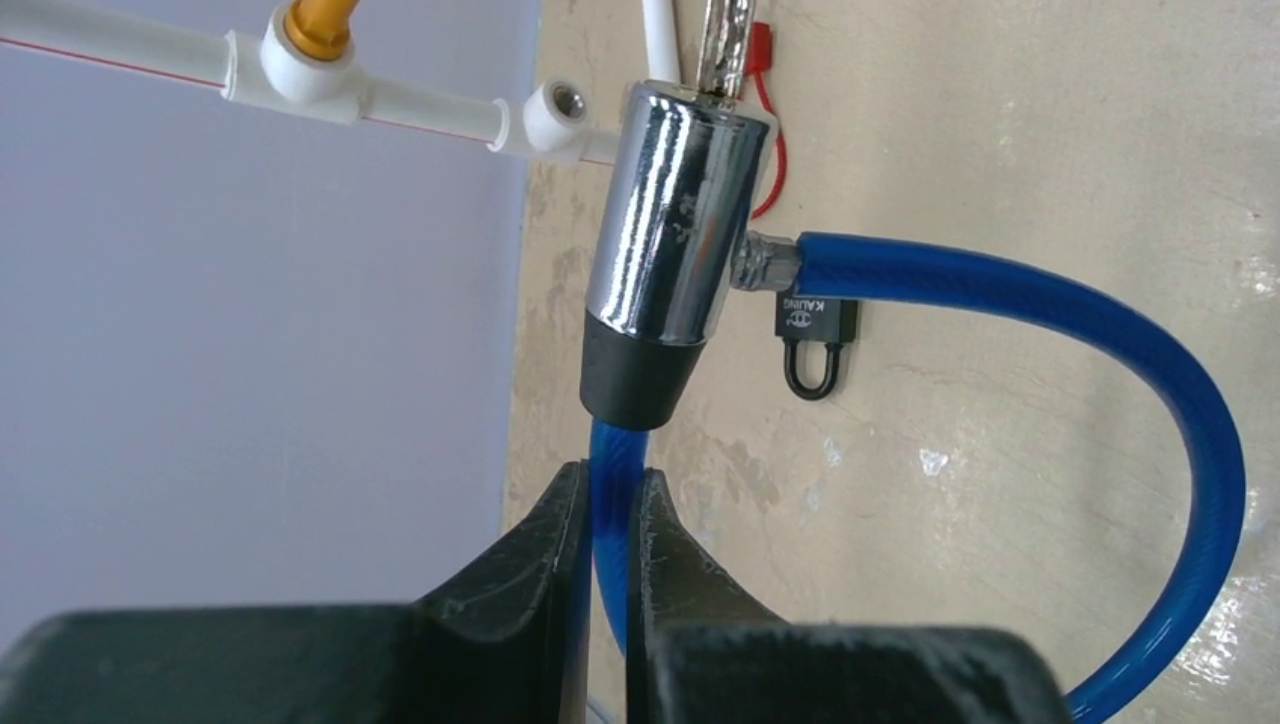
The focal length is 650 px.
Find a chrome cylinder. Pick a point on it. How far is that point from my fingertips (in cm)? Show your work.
Where the fingertips would meet: at (614, 474), depth ≈ 14.8 cm
Chrome cylinder: at (695, 136), depth ≈ 9.2 cm
Ahead = object depth − fingertip depth = 9.2 − 14.8 = -5.6 cm
Right of the fingertips ≈ 1.4 cm
Down from the fingertips ≈ -5.7 cm
Distance = √(ahead² + right² + down²) = √((-5.6)² + 1.4² + (-5.7)²) = 8.1 cm
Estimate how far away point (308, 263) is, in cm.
65.9
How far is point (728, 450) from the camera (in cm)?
50.7
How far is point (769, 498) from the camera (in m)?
0.476
